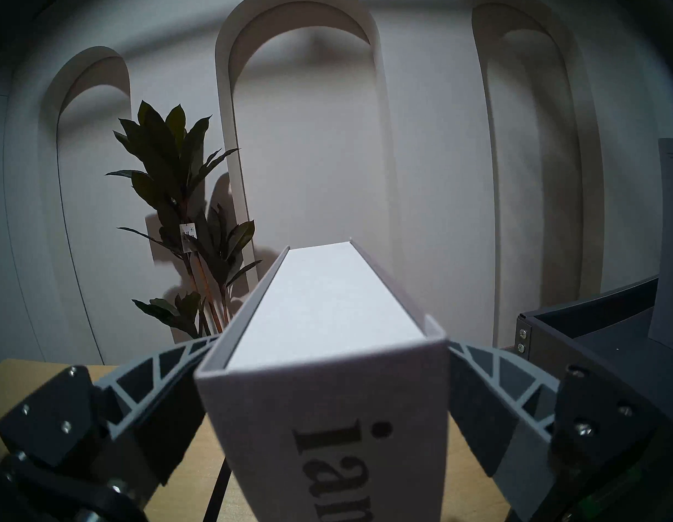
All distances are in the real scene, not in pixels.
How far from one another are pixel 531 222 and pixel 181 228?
74.98 inches

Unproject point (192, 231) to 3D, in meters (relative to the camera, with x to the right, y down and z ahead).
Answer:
(-0.641, -0.132, 1.145)

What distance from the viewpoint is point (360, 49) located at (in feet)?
4.308

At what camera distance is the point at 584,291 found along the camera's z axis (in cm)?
153.5

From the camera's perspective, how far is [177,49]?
110.8 cm

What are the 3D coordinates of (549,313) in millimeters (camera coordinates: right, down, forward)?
(263, 64, 300)

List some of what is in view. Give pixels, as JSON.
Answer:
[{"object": "shorter book", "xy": [328, 390]}]

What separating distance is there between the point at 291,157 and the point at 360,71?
1.941 feet

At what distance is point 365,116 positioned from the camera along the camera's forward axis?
54.46 inches

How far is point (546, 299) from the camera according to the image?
1.603 meters

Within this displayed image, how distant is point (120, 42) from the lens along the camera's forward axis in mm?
1072

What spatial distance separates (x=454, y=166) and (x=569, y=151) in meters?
0.930

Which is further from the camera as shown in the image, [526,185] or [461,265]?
[526,185]

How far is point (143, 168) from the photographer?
53.24 inches

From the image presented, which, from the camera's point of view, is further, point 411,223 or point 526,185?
point 526,185

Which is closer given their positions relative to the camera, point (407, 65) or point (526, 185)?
point (407, 65)

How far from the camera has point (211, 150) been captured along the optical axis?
121.8 cm

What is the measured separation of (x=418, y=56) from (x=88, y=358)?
107.57 inches
